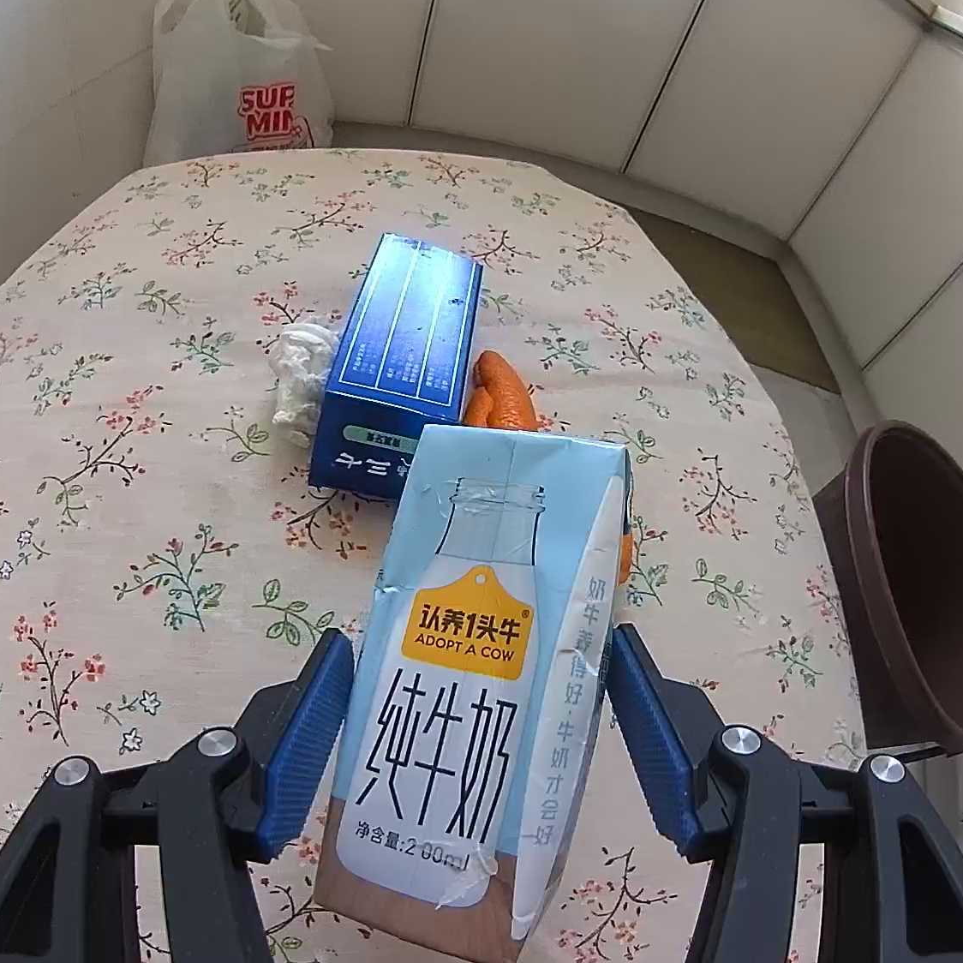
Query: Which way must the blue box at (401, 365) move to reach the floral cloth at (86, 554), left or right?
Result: left
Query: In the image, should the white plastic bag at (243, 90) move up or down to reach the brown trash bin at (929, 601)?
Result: down
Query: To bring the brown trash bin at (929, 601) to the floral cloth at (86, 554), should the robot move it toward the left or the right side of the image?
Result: left
